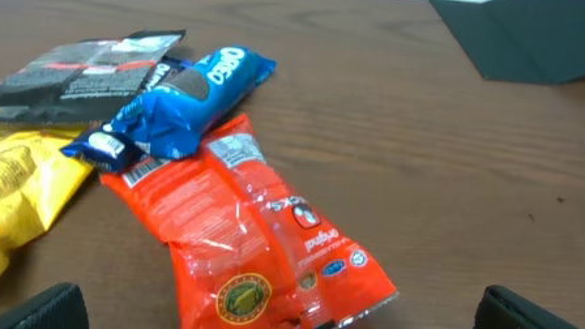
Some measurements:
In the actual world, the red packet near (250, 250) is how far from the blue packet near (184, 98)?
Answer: approx. 10.1 centimeters
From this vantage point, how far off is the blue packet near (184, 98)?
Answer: approx. 25.5 centimeters
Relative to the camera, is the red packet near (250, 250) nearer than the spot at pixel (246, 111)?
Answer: yes
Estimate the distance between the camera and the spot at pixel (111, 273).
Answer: approx. 24.1 centimeters
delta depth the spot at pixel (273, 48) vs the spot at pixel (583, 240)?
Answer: approx. 13.0 centimeters
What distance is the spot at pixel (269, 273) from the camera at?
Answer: approx. 21.8 centimeters
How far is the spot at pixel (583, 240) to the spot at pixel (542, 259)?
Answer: approx. 4.4 centimeters
